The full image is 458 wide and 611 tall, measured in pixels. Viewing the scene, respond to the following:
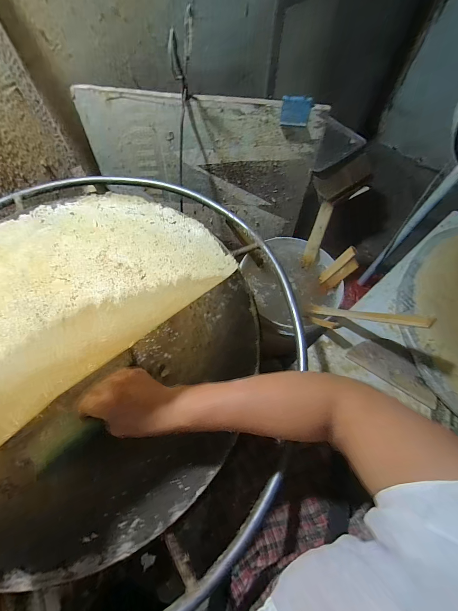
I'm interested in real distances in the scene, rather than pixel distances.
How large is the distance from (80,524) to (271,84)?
134.7 cm

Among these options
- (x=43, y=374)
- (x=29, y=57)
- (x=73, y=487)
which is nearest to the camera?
(x=43, y=374)

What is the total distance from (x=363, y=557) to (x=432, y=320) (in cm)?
40.3

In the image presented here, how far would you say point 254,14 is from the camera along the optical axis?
85.3 cm

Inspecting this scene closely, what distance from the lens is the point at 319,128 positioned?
67.7cm

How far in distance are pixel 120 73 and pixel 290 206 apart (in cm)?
57.6

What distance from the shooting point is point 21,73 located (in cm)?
54.9

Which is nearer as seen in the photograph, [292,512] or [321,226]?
[292,512]

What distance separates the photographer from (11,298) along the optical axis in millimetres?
492

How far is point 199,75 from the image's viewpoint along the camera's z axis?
2.966 feet

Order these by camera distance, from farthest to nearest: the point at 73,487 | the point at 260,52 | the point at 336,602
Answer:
the point at 260,52 > the point at 73,487 > the point at 336,602

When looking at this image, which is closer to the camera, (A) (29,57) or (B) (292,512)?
(B) (292,512)

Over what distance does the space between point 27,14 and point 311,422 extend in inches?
35.27

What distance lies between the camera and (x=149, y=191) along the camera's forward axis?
2.787 feet

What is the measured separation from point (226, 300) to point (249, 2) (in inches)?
38.06

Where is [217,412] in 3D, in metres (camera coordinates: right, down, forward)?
(-0.014, 0.133, 0.340)

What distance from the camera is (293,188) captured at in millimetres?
816

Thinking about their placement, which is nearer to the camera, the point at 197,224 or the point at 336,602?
the point at 336,602

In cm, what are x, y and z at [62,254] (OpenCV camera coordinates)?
(-32.6, -10.0, 53.6)

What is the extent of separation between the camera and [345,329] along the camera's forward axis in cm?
69.8

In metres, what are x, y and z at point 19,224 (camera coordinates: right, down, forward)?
(-0.429, -0.167, 0.562)

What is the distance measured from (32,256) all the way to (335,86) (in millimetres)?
1381

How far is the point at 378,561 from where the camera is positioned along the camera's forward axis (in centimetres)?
22.4
